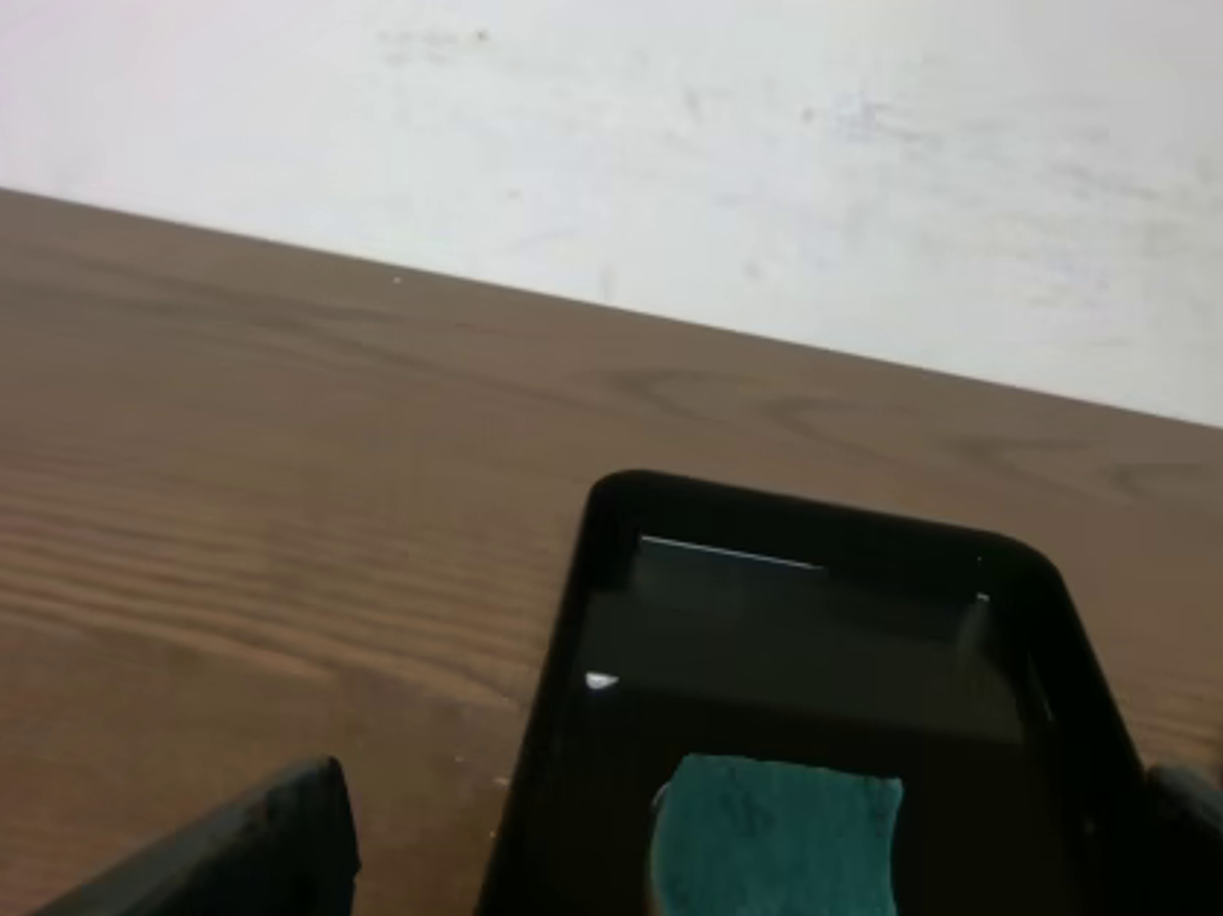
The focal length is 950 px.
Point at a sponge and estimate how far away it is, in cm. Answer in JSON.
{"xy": [772, 838], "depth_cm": 25.7}
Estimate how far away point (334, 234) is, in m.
0.581
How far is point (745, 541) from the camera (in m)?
0.378
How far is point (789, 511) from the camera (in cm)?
37.0
